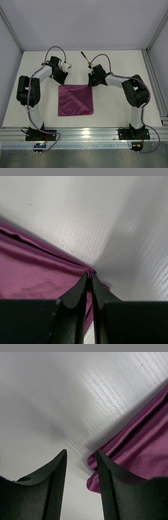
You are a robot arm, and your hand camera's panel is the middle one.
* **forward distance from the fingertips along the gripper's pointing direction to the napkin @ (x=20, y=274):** 2.0 cm
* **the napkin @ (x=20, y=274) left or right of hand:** left
